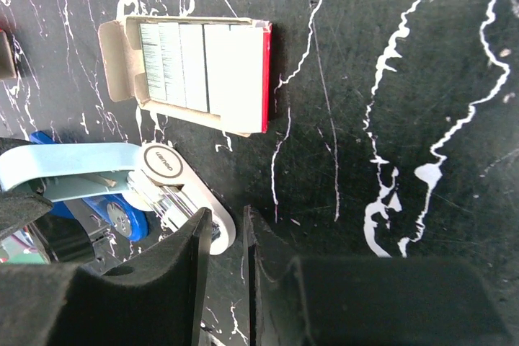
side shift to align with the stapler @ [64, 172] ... 0.062 meters to the left
